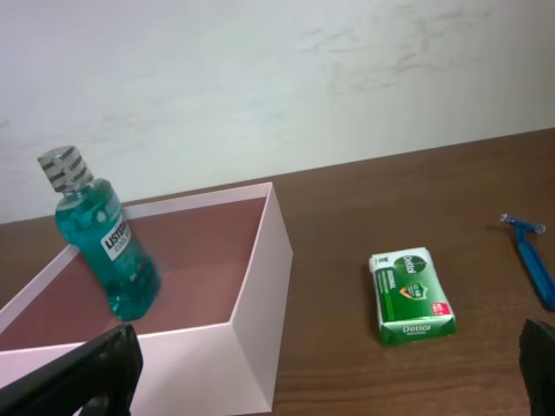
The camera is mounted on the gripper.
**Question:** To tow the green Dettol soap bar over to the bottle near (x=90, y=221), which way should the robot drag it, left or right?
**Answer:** left

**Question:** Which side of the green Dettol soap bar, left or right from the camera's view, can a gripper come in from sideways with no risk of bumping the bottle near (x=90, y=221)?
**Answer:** right

